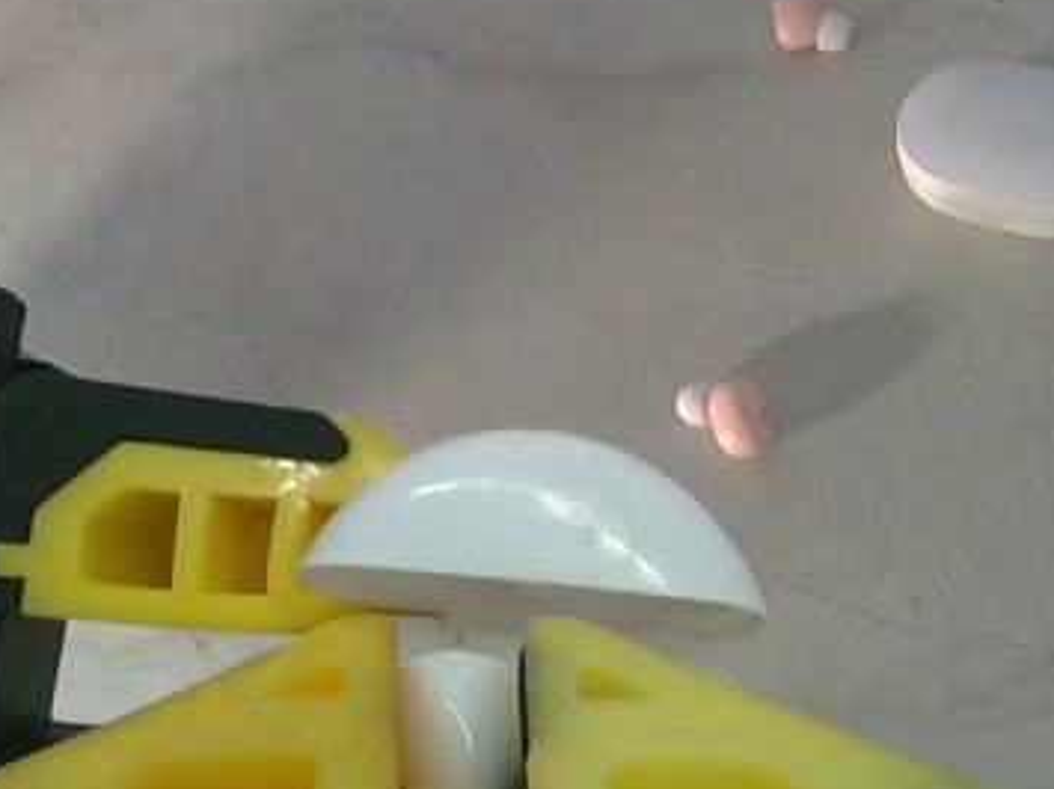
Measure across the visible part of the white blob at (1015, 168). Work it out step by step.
Physical size: about 4.4 cm
Edges: (1003, 231), (1035, 68)
Size in the image = sqrt((1035 - 1003)^2 + (231 - 68)^2) = 166 px
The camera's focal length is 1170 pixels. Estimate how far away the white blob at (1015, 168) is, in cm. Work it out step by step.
Distance = focal length * physical size / size in the image = 1170 * 4.4 / 166 = 31.0 cm
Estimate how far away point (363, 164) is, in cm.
41.0
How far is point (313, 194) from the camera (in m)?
0.413
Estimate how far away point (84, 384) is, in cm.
12.8
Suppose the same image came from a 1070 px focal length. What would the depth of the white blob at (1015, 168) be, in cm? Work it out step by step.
Distance = focal length * physical size / size in the image = 1070 * 4.4 / 166 = 28.4 cm
